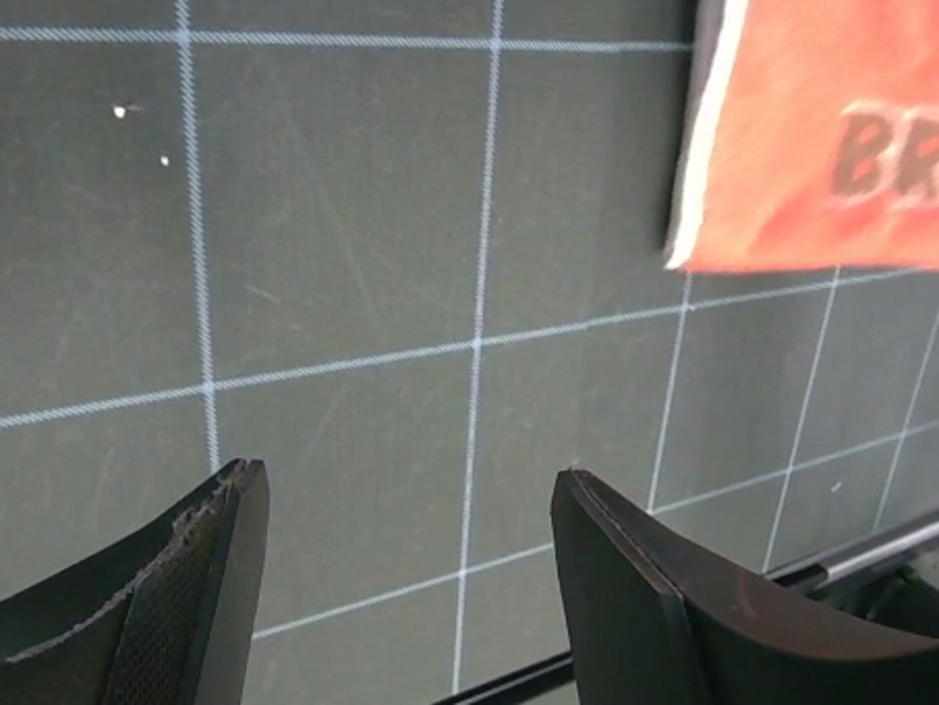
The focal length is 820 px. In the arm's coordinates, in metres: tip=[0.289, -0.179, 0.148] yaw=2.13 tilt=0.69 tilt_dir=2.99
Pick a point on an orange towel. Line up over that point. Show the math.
Orange towel: pixel (888, 115)
Where the gripper would land: (211, 297)
Offset right in the image ~ 0.262 m
Offset up in the image ~ 0.053 m
Image right, in the arm's axes = (cos(yaw), sin(yaw)) = (cos(2.13), sin(2.13)) = (-0.531, 0.848)
Image up, in the arm's axes = (-sin(yaw), cos(yaw)) = (-0.848, -0.531)
Move = offset right * image right + offset up * image up = 0.262 * (-0.531, 0.848) + 0.053 * (-0.848, -0.531) = (-0.184, 0.194) m
Goal = tip + move = (0.289, -0.179) + (-0.184, 0.194) = (0.105, 0.015) m
Length of the move = sqrt((-0.184)**2 + 0.194**2) = 0.267 m
Lined up before moving (within 0.02 m)? 0.267 >= 0.02, so no
